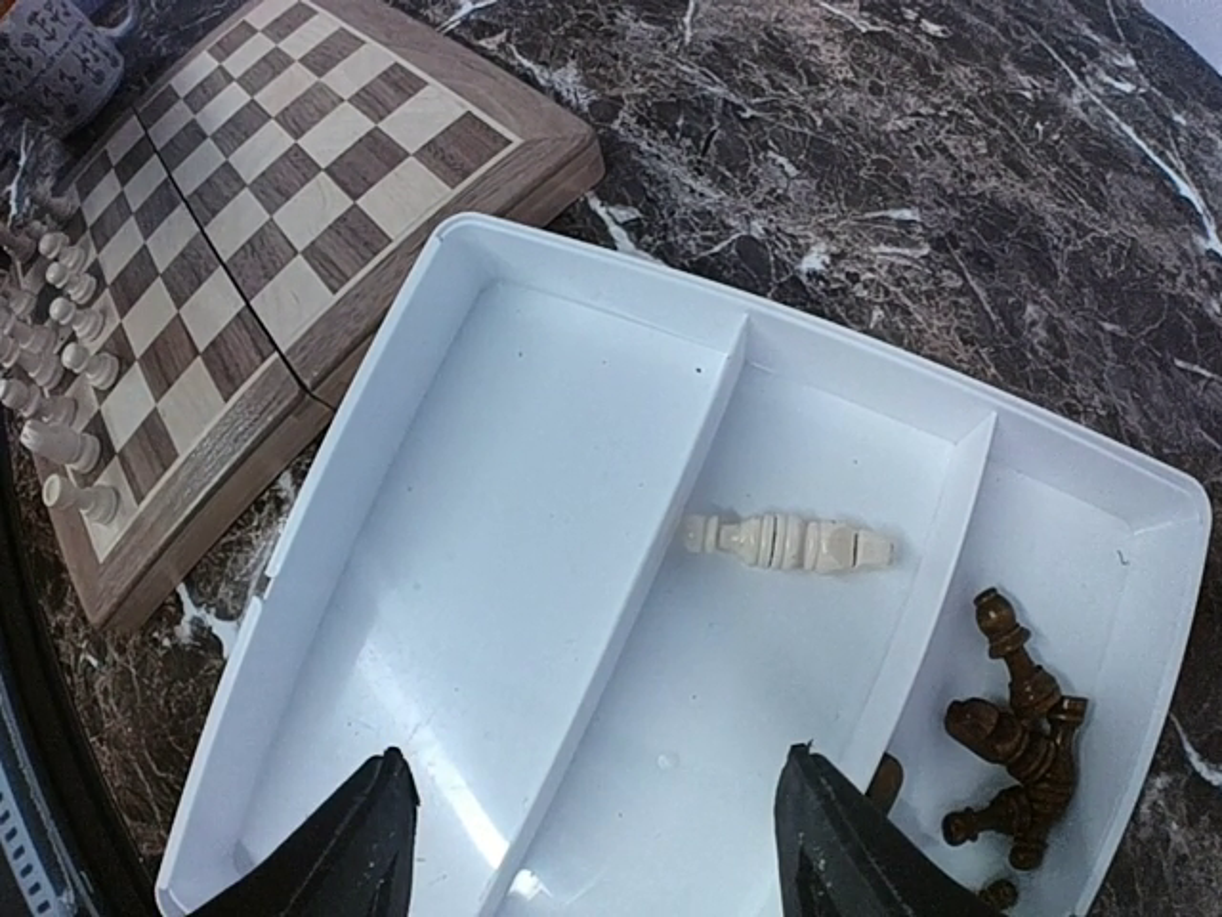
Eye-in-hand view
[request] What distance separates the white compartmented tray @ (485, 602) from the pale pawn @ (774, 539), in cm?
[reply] Roughly 9.4 cm
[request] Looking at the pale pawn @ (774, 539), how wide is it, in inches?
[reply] Roughly 0.6 in
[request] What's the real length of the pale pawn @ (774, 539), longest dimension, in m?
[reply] Roughly 0.065 m
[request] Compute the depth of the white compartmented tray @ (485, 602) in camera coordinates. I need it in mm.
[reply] Roughly 209 mm
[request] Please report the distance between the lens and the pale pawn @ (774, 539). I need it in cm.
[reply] Roughly 19.0 cm
